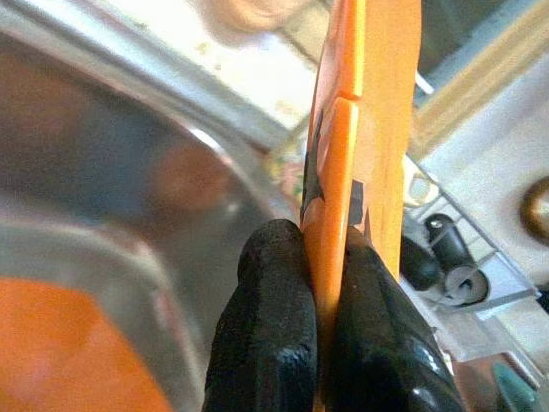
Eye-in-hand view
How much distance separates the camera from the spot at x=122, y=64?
About 333 millimetres.
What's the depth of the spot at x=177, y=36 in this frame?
About 385 millimetres.
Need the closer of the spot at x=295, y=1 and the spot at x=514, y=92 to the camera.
The spot at x=295, y=1.
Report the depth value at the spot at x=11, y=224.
About 319 millimetres.
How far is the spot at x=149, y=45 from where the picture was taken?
About 363 millimetres.
